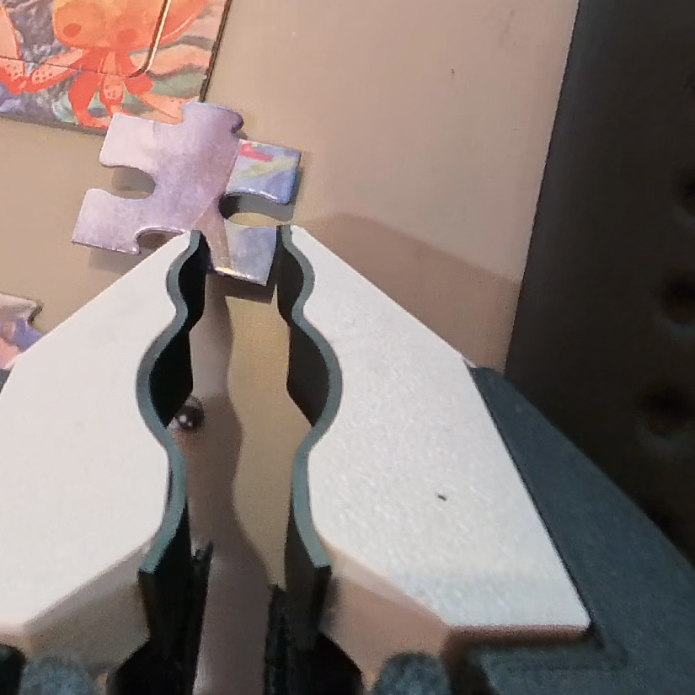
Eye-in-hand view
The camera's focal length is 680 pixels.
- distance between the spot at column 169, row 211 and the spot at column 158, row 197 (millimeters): 4
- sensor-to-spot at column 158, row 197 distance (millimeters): 151
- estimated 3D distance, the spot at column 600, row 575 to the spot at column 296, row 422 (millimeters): 88
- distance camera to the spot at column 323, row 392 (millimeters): 97
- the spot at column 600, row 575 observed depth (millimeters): 74
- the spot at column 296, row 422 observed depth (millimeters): 154
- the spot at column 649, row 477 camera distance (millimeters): 135
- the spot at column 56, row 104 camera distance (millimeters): 161
